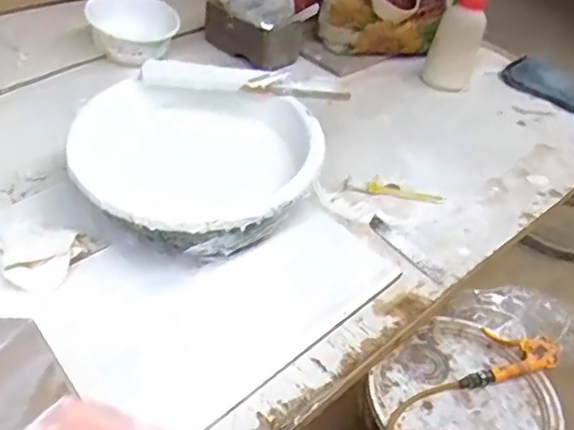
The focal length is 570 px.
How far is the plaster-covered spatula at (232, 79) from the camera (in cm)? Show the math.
Edge pixels: (139, 75), (348, 91)
True size across the view ~ 20.2 cm
Apparent size = sqrt((348 - 139)**2 + (91 - 75)**2) = 210 px
Distance = focal length * true size / apparent size = 570 * 20.2 / 210 = 54.8 cm
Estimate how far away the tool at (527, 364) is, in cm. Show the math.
Edge pixels: (457, 387), (558, 346)
True size across the view ~ 17.9 cm
Apparent size = sqrt((558 - 457)**2 + (387 - 346)**2) = 109 px
Distance = focal length * true size / apparent size = 570 * 17.9 / 109 = 93.6 cm
